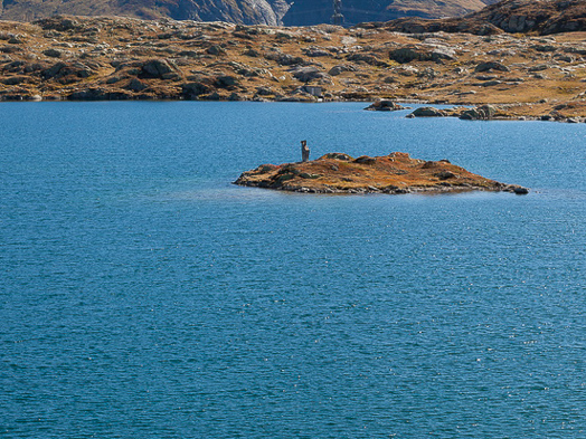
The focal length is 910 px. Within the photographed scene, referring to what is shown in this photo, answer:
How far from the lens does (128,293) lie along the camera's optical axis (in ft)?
245

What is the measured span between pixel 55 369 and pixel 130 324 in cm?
1023

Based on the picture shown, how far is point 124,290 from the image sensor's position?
247 ft

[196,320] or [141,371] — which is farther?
[196,320]

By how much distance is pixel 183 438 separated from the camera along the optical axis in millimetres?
46762

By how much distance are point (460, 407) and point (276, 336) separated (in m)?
16.4

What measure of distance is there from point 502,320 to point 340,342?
1292 centimetres

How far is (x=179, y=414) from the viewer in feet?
163

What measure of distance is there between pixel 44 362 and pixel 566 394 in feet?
104

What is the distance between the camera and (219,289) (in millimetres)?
75293

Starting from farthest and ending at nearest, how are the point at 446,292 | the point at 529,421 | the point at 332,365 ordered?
the point at 446,292 → the point at 332,365 → the point at 529,421

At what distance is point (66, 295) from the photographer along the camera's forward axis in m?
73.8

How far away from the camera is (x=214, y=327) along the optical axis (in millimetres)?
65006

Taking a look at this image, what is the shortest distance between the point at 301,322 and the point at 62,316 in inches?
695

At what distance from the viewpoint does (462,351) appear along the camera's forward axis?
5937 cm

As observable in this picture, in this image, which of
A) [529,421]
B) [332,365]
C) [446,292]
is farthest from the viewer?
[446,292]

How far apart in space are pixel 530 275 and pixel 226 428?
40370 millimetres

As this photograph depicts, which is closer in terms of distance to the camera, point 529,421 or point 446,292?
point 529,421

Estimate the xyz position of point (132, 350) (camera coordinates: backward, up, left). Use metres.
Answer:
(-60.22, -8.57, 10.49)

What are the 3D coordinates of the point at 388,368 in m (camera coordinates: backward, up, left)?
(-56.56, -9.22, -5.94)

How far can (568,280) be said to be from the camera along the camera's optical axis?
77.4 meters

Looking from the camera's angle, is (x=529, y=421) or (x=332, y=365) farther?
(x=332, y=365)

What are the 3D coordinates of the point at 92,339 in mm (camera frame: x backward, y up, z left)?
(-62583, -8139, 13631)
